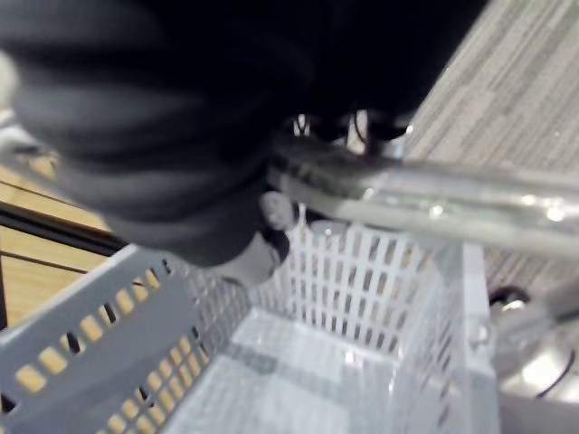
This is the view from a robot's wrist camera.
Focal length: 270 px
ok so the spot at [508, 31] and the spot at [372, 278], which one is further away from the camera in this shot
Answer: spot at [508, 31]
how far away is the spot at [227, 293] from the camera in this shot
In millimeters, please.
Answer: 340
Looking at this photo, what's the depth of the spot at [205, 227], in millimeters?
Answer: 71
The spot at [514, 343] is how far from the camera, in millimeters?
Answer: 148
Distance of the spot at [154, 295] from the lens, in millimeters?
Answer: 242
Tell me the distance between the camera and the spot at [557, 130]. In millimeters, please.
Answer: 555
